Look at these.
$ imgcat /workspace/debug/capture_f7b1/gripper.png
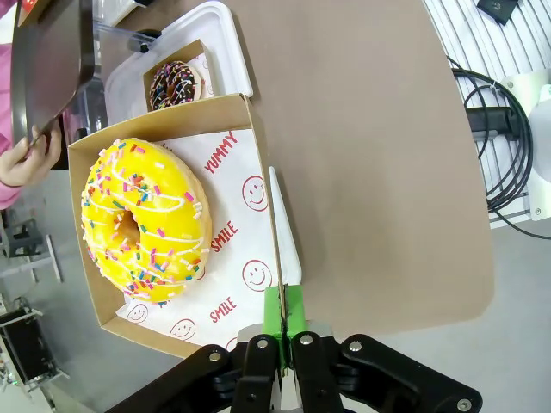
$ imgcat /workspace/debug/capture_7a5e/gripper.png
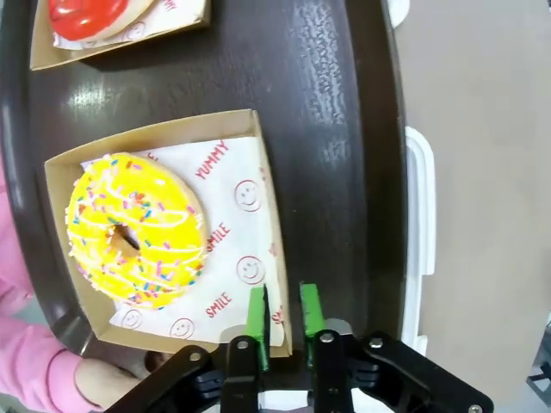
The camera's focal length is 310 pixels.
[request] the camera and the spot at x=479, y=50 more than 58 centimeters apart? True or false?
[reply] false
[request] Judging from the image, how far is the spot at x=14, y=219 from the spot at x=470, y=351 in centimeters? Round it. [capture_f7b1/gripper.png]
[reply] around 482 centimeters
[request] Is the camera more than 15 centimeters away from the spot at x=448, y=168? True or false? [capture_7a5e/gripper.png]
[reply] true
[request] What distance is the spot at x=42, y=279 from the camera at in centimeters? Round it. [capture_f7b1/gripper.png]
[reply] around 291 centimeters
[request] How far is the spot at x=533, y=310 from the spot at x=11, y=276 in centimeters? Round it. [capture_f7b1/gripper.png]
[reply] around 588 centimeters
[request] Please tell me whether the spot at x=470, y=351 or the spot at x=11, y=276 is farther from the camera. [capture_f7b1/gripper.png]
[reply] the spot at x=11, y=276
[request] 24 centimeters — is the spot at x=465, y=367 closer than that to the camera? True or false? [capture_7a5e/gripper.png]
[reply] false
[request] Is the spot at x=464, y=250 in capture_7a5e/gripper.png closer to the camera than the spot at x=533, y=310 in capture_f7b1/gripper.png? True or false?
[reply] true
